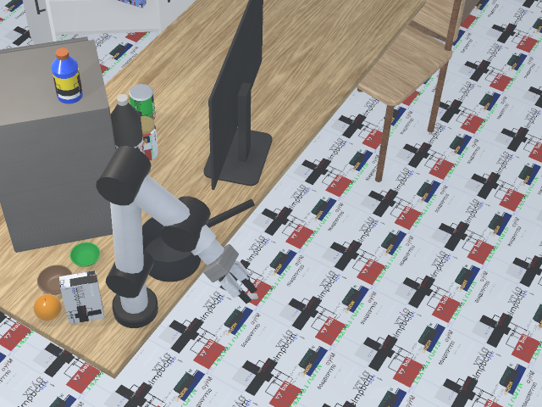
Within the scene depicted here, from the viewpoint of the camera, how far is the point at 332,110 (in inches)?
120.90

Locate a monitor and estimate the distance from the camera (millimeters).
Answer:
[237, 108], 2744 millimeters

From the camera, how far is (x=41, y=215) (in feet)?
8.50

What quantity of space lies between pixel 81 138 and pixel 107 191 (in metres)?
0.34

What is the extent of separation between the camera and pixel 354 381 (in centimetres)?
335.8

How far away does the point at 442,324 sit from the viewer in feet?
11.55

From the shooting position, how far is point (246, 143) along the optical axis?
2855 millimetres

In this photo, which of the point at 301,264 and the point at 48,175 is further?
the point at 301,264

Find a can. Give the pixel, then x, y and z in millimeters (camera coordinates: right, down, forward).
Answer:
(142,100), at (-390, -313, 2927)

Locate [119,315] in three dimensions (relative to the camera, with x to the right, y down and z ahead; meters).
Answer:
(-0.394, 0.292, 2.509)

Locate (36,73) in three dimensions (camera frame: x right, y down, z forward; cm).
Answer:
(-59.2, -32.9, 243.5)

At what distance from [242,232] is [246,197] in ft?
3.15

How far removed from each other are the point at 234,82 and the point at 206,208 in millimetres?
477

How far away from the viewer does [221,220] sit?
264.0 cm

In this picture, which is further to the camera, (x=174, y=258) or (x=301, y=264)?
(x=301, y=264)

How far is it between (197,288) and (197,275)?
3.117ft

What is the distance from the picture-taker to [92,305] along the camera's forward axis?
2.49 m

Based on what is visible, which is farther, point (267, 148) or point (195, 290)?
point (195, 290)

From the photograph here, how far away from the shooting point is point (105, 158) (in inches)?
98.08
